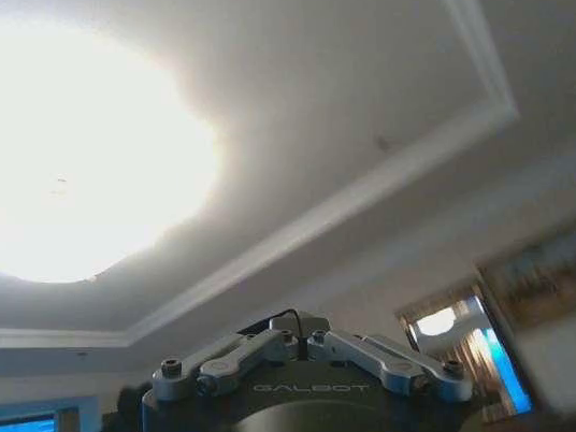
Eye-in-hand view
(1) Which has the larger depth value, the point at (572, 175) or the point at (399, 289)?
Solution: The point at (399, 289).
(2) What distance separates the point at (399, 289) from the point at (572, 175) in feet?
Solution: About 4.5 feet.
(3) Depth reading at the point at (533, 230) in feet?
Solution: About 9.3 feet.
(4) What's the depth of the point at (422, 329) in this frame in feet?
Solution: About 10.1 feet.
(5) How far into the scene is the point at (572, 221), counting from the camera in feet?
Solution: About 8.9 feet.
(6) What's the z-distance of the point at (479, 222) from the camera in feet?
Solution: About 9.8 feet.
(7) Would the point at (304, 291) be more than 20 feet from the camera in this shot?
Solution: Nope.
